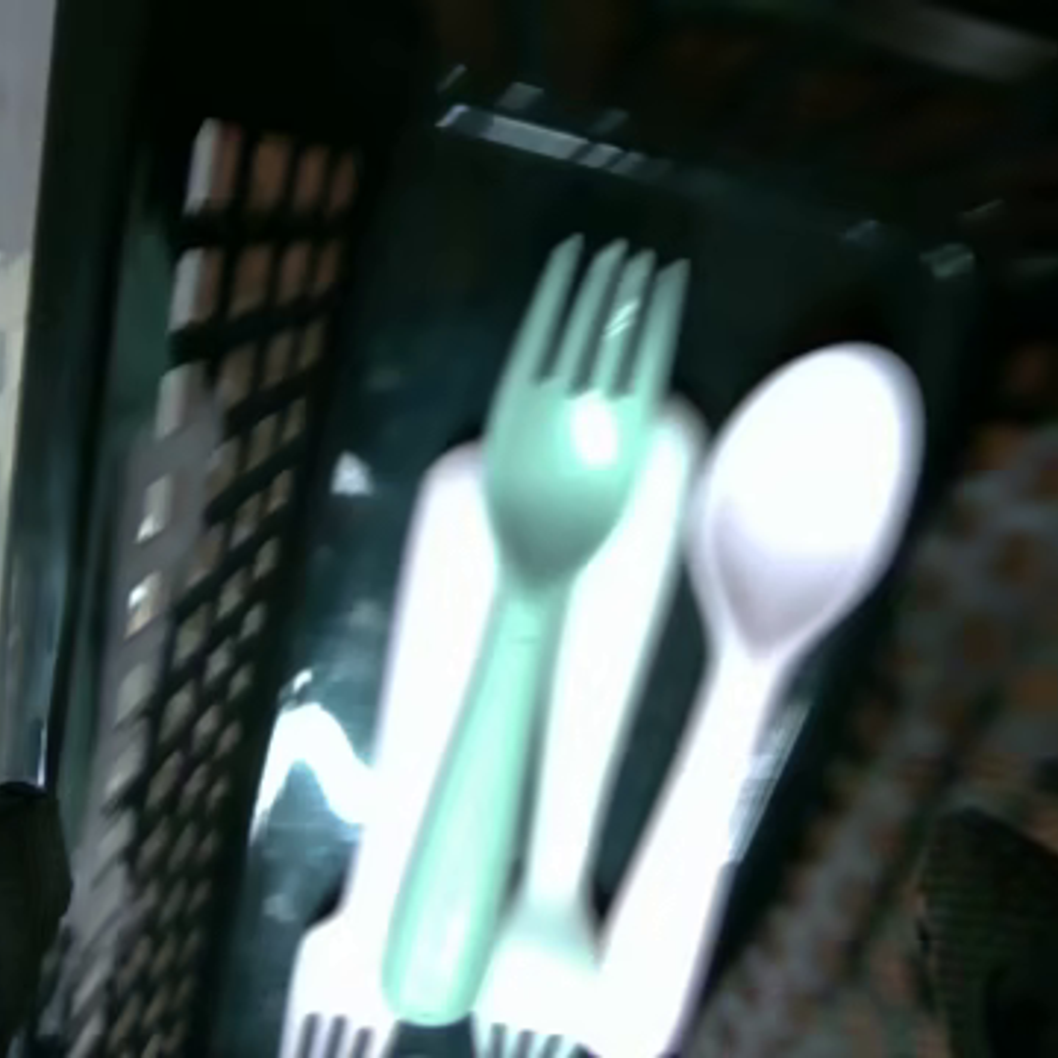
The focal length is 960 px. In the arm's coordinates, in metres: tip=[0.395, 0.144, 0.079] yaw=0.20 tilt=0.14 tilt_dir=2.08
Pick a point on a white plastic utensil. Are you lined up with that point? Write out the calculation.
White plastic utensil: at (542, 971)
Where the gripper would land: (504, 604)
Offset right in the image ≈ 0.008 m
Offset up in the image ≈ -0.083 m
Image right, in the arm's axes = (cos(yaw), sin(yaw)) = (cos(0.20), sin(0.20)) = (0.980, 0.199)
Image up, in the arm's axes = (-sin(yaw), cos(yaw)) = (-0.199, 0.980)
Move = offset right × image right + offset up × image up = 0.008 × (0.980, 0.199) + (-0.083) × (-0.199, 0.980) = (0.024, -0.080) m
Target = tip + move = (0.395, 0.144) + (0.024, -0.080) = (0.419, 0.064) m
Length of the move = √(0.024² + (-0.080)²) = 0.084 m
Lined up (within 0.02 m)? 0.084 ≥ 0.02, so no
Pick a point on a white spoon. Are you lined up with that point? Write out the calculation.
White spoon: at (809, 474)
Where the gripper would land: (504, 604)
Offset right in the image ≈ 0.049 m
Offset up in the image ≈ 0.024 m
Image right, in the arm's axes = (cos(yaw), sin(yaw)) = (cos(0.20), sin(0.20)) = (0.980, 0.199)
Image up, in the arm's axes = (-sin(yaw), cos(yaw)) = (-0.199, 0.980)
Move = offset right × image right + offset up × image up = 0.049 × (0.980, 0.199) + 0.024 × (-0.199, 0.980) = (0.043, 0.033) m
Target = tip + move = (0.395, 0.144) + (0.043, 0.033) = (0.438, 0.177) m
Length of the move = √(0.043² + 0.033²) = 0.054 m
Lined up (within 0.02 m)? 0.054 ≥ 0.02, so no
